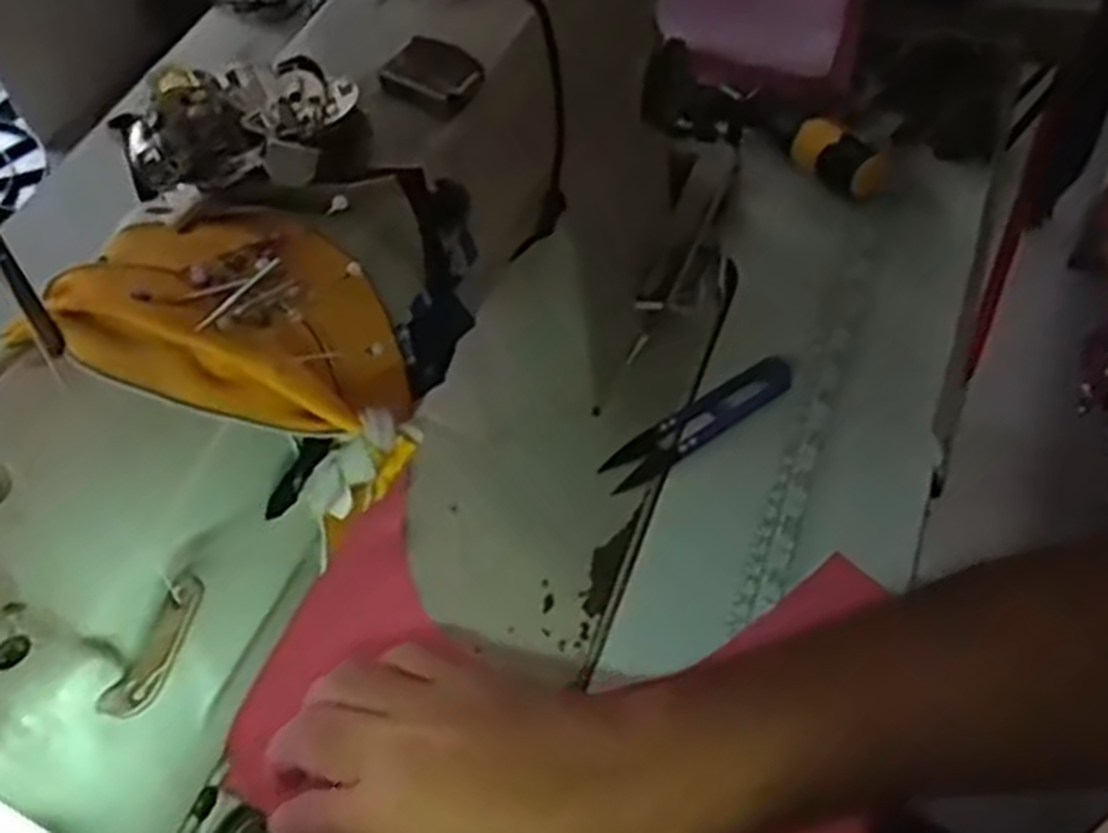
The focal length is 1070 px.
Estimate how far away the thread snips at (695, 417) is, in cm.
49.8
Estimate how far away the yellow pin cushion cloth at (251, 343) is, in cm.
28.6
